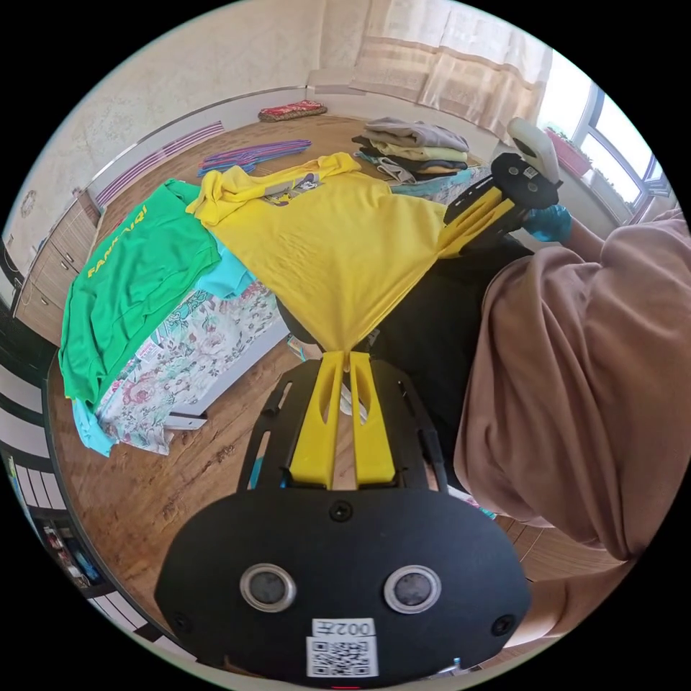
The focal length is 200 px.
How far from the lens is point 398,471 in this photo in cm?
6.2

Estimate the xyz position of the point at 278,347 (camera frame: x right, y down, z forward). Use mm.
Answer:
(-340, -20, 948)

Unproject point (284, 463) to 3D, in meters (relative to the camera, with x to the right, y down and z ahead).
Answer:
(-0.022, 0.039, 0.063)

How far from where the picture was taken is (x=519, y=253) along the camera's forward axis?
264mm

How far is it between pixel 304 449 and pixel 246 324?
56.2 centimetres

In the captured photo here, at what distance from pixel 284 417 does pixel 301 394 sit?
1.4cm

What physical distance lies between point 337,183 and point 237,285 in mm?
418

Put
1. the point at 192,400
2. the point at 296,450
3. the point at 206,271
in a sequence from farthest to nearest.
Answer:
1. the point at 192,400
2. the point at 206,271
3. the point at 296,450

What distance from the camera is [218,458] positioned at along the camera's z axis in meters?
0.739

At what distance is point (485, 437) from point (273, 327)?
0.688 m

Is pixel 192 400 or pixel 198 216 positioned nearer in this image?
pixel 198 216

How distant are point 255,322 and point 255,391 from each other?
0.426 m

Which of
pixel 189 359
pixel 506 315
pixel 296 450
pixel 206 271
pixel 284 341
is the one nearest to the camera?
pixel 296 450

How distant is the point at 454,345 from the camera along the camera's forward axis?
0.203m

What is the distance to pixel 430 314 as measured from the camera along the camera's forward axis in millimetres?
224

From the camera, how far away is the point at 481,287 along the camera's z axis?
24.2cm

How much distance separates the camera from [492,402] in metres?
0.168

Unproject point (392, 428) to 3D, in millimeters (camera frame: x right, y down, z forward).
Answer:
(17, 30, 76)

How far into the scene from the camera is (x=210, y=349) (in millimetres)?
478

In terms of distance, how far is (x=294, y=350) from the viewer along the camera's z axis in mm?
916

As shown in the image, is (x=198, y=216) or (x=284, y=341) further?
(x=284, y=341)

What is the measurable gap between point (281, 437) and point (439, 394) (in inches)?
6.77

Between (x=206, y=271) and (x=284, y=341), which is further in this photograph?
(x=284, y=341)
